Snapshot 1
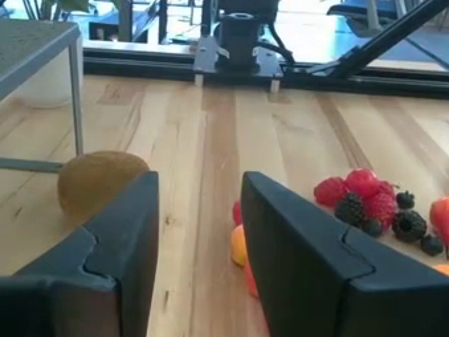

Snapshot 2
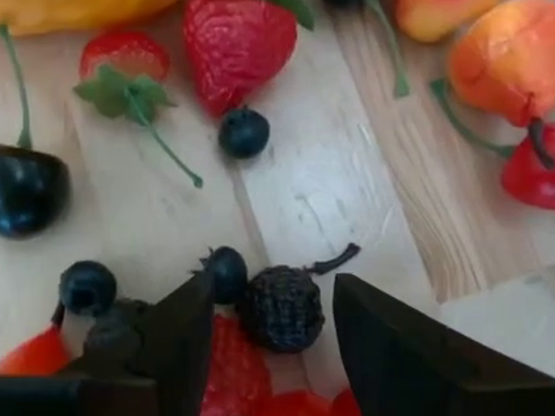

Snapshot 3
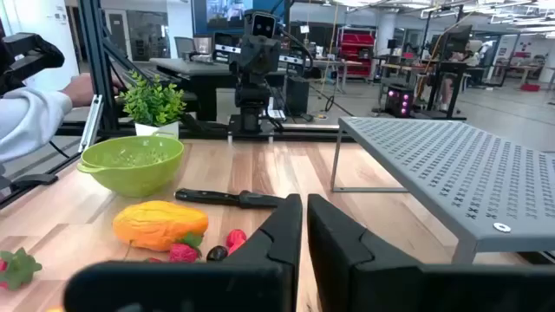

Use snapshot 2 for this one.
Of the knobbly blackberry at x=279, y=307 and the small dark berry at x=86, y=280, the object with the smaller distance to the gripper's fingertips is the knobbly blackberry.
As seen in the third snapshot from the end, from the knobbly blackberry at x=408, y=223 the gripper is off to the left.
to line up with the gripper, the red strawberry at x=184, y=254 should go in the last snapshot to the right.
